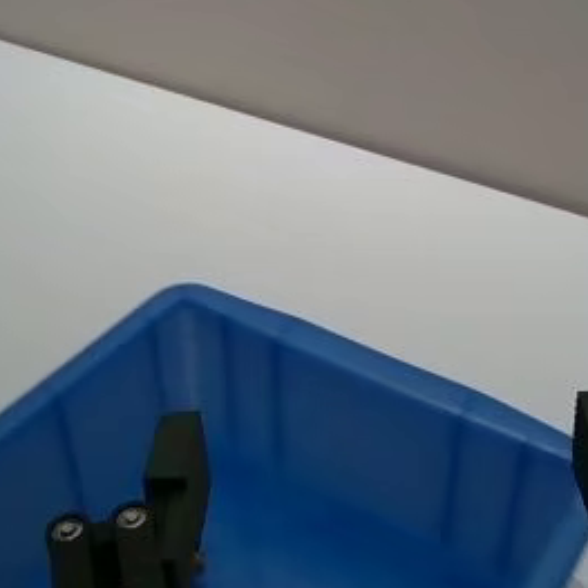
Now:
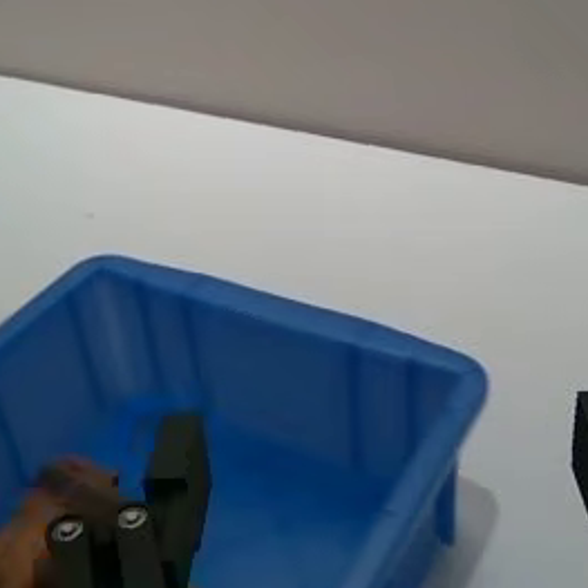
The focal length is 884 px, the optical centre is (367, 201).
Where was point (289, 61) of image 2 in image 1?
[374, 80]
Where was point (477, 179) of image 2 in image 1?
[565, 225]
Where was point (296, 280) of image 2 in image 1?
[373, 319]
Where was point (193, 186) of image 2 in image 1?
[265, 203]
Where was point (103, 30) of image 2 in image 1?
[180, 27]
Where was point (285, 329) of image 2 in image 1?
[385, 392]
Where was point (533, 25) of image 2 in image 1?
out of view
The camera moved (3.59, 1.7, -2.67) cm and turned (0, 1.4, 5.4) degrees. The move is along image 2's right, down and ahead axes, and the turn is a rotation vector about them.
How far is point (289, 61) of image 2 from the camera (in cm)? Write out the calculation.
Same point in image 1: (374, 80)
Lens distortion: small
With the camera's turn undone = (374, 80) rotated by (0, -1.4, -5.4) degrees = (341, 81)
Shift in x = 341 - 289 = 52 px
Pixels from centre = 341 - 367 = -26 px
Depth = (focal length * move right - pixels from centre * move ahead) / shift = (884 * 3.59 - (-26) * (-2.67)) / 52 = (3173.56 - 69.42) / 52 = 3104.14 / 52 = 59.7 cm
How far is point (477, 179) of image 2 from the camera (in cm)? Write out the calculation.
Same point in image 1: (565, 225)
Lens distortion: small
With the camera's turn undone = (565, 225) rotated by (0, -1.4, -5.4) degrees = (544, 207)
Shift in x = 544 - 477 = 67 px
Pixels from centre = 544 - 367 = 177 px
Depth = (focal length * move right - pixels from centre * move ahead) / shift = (884 * 3.59 - 177 * (-2.67)) / 67 = (3173.56 - (-472.59)) / 67 = 3646.15 / 67 = 54.4 cm
